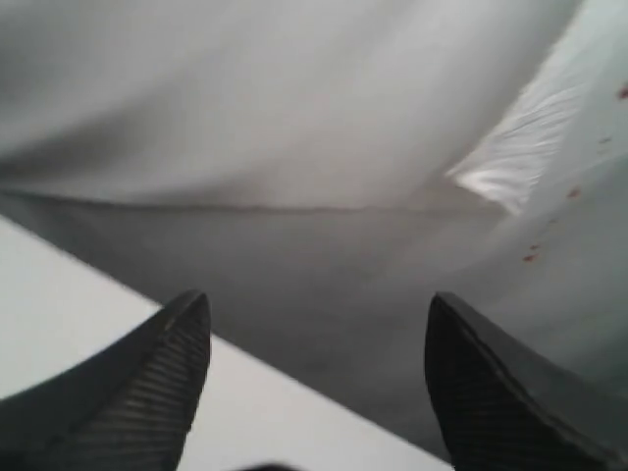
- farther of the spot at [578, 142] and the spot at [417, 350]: spot at [417, 350]
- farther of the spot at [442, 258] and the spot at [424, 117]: spot at [442, 258]
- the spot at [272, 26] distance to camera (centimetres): 66
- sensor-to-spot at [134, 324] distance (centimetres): 61
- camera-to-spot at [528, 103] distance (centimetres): 59
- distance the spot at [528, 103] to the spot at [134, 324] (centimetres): 56
